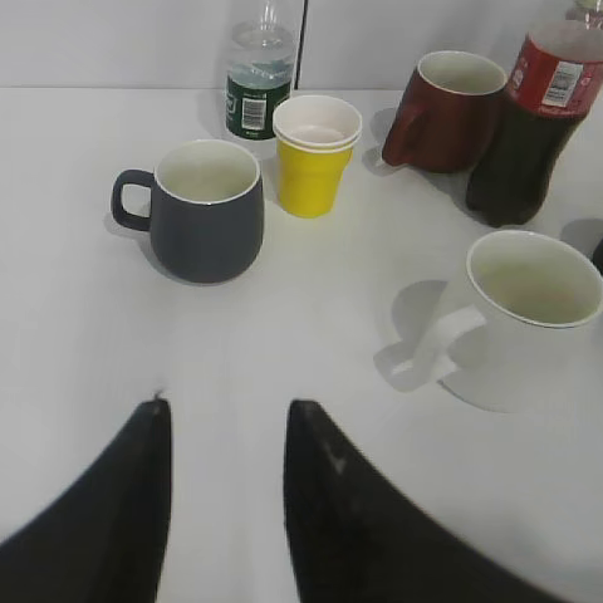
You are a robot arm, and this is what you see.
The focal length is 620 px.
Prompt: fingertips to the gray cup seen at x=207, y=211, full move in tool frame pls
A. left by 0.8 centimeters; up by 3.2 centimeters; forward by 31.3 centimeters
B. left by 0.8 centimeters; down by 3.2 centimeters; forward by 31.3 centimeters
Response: B

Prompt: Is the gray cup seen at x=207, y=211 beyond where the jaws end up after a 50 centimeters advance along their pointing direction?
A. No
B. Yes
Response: A

